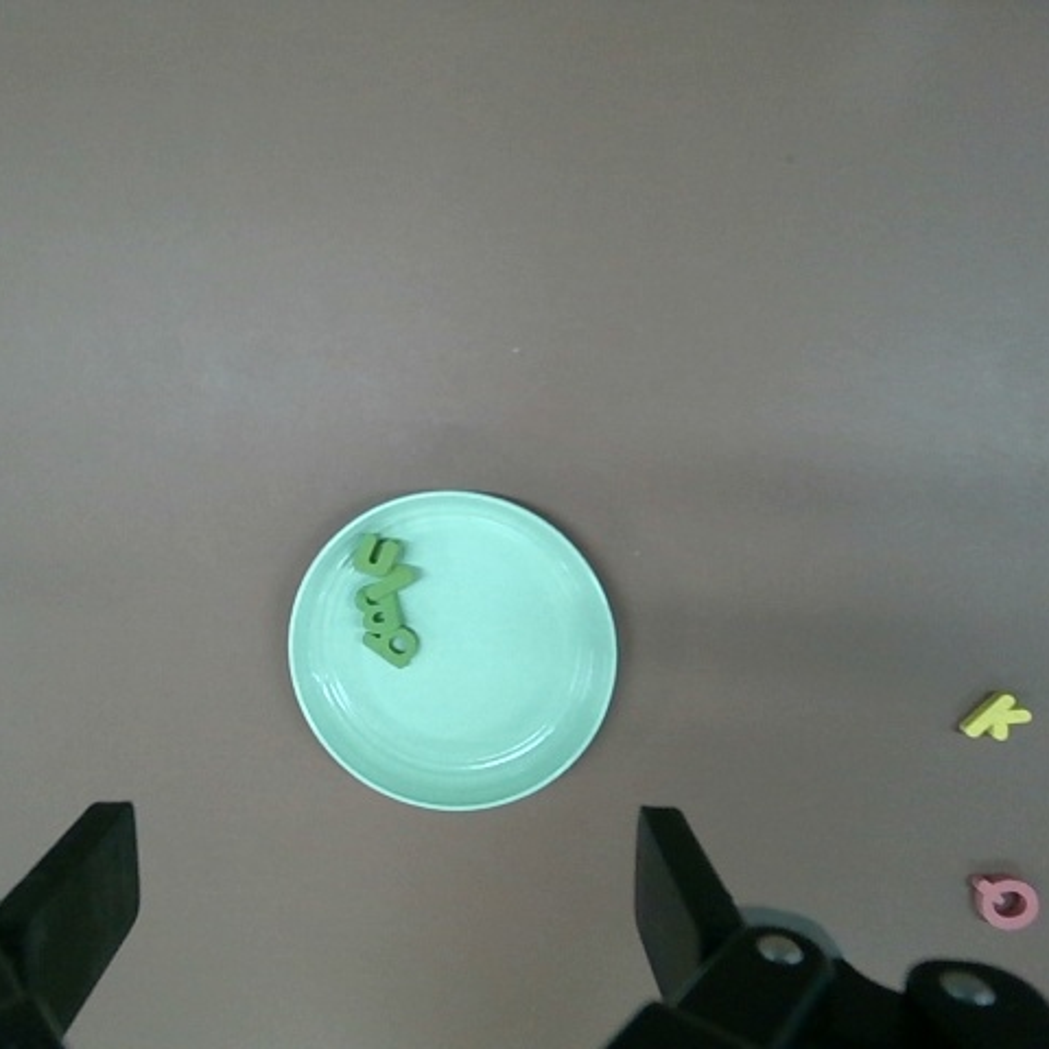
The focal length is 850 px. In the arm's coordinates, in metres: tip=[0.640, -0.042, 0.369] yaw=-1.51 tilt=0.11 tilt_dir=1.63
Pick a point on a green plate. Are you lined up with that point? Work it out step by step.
Green plate: pixel (499, 704)
Spot straight below the gripper: (489, 581)
Offset right in the image ~ 0.005 m
Offset up in the image ~ -0.079 m
Image right, in the arm's axes = (cos(yaw), sin(yaw)) = (cos(-1.51), sin(-1.51)) = (0.061, -0.998)
Image up, in the arm's axes = (-sin(yaw), cos(yaw)) = (0.998, 0.061)
Move = offset right * image right + offset up * image up = 0.005 * (0.061, -0.998) + (-0.079) * (0.998, 0.061) = (-0.079, -0.010) m
New position = tip + move = (0.640, -0.042) + (-0.079, -0.010) = (0.561, -0.052) m
Length of the move = sqrt((-0.079)**2 + (-0.010)**2) = 0.080 m
Lined up (within 0.02 m)? 0.080 >= 0.02, so no
